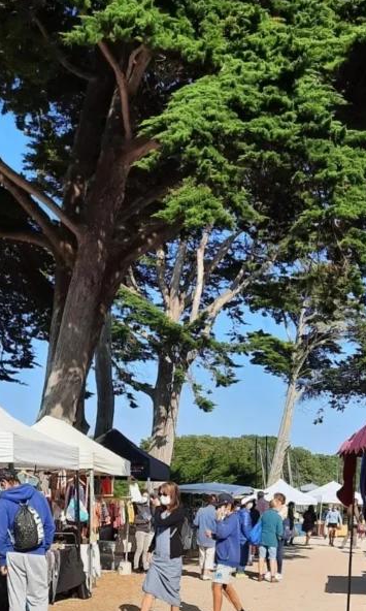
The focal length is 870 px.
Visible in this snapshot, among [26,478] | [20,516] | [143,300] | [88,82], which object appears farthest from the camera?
[143,300]

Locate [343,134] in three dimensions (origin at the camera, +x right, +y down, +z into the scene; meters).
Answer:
(2.52, -2.68, 13.69)

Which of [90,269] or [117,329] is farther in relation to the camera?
[117,329]

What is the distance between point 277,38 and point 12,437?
7.57 metres

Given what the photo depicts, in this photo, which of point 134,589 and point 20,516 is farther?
point 134,589

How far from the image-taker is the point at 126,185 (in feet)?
65.1

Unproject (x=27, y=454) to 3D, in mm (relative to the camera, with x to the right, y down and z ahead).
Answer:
(-1753, 1678, 9829)

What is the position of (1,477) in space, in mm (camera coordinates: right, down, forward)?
(-1880, 1778, 9040)

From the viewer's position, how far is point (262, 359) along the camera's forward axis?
112 ft

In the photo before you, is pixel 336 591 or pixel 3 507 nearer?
pixel 3 507

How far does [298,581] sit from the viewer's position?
16.7 m

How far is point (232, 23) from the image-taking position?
13859 mm

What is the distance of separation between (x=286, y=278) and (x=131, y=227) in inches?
215

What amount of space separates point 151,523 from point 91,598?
16.2 ft

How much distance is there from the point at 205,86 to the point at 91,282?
584cm

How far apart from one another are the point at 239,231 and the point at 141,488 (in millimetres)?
14438

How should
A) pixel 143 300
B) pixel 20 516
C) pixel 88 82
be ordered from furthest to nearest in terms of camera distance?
pixel 143 300, pixel 88 82, pixel 20 516

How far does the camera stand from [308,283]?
18.8 meters

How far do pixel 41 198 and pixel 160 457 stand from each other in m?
11.2

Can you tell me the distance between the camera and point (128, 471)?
1639 cm

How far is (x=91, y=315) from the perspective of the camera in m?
17.8

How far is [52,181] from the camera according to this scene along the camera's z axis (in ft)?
69.7

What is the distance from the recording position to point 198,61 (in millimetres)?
13765
